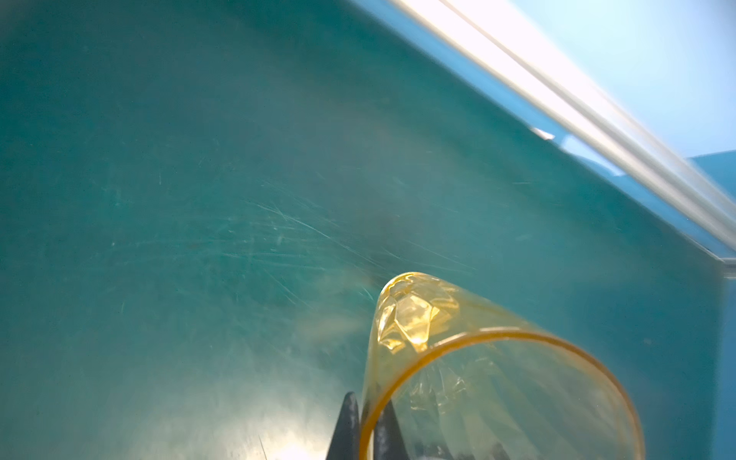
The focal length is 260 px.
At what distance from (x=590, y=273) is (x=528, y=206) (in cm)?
14.8

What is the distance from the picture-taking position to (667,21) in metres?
0.22

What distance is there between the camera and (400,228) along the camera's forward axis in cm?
26.7

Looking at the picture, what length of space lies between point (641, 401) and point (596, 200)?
1.010 feet

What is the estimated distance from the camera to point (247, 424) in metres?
0.21

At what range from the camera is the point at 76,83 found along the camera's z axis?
0.18 meters

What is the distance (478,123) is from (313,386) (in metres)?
0.33

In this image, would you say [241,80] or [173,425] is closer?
[173,425]

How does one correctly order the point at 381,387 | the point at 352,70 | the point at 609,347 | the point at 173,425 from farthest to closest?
1. the point at 609,347
2. the point at 352,70
3. the point at 173,425
4. the point at 381,387

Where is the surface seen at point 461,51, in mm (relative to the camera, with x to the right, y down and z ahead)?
(86, -162, 223)

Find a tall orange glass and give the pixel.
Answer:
[477,378]

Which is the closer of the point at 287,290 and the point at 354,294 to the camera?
the point at 287,290

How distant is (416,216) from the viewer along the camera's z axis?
0.899 ft

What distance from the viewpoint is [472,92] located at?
1.008ft

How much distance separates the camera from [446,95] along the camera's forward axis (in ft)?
0.96

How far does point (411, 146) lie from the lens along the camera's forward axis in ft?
0.90

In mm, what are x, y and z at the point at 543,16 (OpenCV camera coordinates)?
(160, -195, 228)

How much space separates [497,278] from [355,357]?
19.2 centimetres
